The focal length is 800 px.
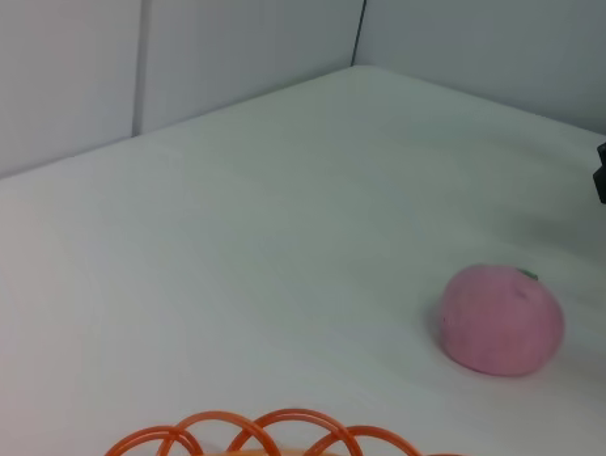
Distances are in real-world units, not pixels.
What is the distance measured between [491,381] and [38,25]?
1.083 feet

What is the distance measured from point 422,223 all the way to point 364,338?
15.8cm

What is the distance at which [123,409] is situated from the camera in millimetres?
341

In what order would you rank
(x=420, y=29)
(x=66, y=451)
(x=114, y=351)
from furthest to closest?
(x=420, y=29) > (x=114, y=351) > (x=66, y=451)

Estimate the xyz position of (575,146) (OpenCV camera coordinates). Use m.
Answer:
(0.261, -0.079, 0.764)

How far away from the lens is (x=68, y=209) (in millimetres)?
486

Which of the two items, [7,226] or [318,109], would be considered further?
[318,109]

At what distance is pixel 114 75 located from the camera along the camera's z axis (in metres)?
0.555

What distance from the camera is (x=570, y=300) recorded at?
489 mm

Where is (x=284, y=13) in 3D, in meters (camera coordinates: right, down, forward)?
(-0.016, -0.193, 0.720)

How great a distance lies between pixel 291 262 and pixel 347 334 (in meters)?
0.074

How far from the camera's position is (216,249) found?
1.548ft

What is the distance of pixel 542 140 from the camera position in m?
0.760

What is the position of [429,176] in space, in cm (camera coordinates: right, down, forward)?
(10.1, -4.1, 63.3)

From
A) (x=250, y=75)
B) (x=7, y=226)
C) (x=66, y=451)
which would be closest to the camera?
(x=66, y=451)

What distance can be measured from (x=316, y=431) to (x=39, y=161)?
0.290 metres

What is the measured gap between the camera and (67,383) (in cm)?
35.0

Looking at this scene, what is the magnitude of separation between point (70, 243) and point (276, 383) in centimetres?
15.7

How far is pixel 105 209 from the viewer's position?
1.620ft

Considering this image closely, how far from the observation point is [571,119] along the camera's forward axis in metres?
0.834

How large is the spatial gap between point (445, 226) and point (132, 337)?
0.254 metres

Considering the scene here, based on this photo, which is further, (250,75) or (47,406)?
(250,75)

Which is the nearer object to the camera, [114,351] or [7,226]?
[114,351]
